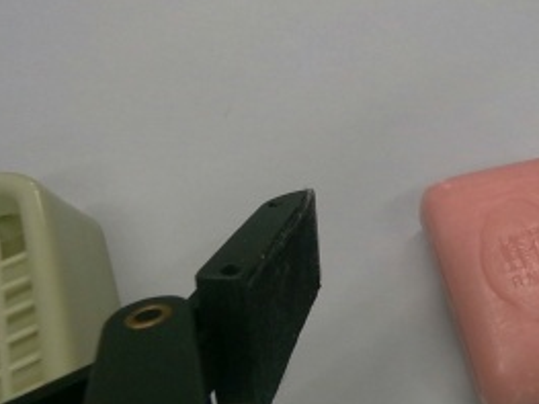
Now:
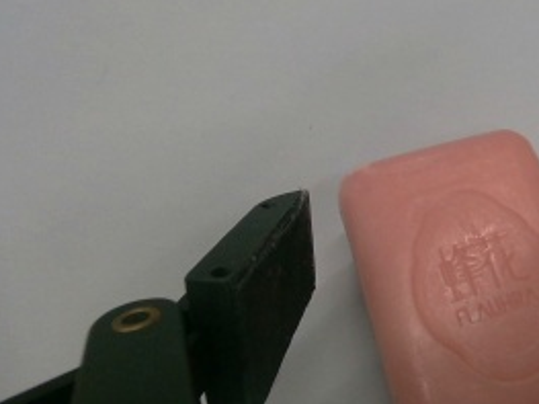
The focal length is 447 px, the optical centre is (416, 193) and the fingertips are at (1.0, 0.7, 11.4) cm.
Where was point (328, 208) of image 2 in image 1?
[414, 208]
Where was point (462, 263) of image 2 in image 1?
[515, 246]
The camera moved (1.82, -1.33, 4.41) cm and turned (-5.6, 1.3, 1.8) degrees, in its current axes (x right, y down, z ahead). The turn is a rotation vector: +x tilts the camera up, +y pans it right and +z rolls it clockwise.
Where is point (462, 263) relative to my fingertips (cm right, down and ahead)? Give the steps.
Match in image 1: (515, 246)
Lens distortion: small
With the camera's turn undone = (515, 246) rotated by (5.6, -1.3, -1.8) degrees = (505, 199)
Disparity in y = 199 - 263 = -64 px
Pixels from centre = 199 - 193 = 6 px
Depth = (focal length · move down - pixels from centre · move ahead) / disparity = (447 · (-1.33) - 6 · 4.41) / (-64) = (-594.51 - 26.46) / (-64) = -620.97 / (-64) = 9.7 cm
Right of the camera = (x - centre x) · depth / focal length = (462 - 416) · 9.7 / 447 = 1.0 cm
Down from the camera = (y - centre y) · depth / focal length = (263 - 193) · 9.7 / 447 = 1.5 cm
From the fingertips = (right, down, depth) - fingertips = (1.0, 1.5, 9.7) - (1.0, 0.7, 11.4) = (0.0, 0.8, -1.7) cm
Would closing now pinch that exact spot? yes
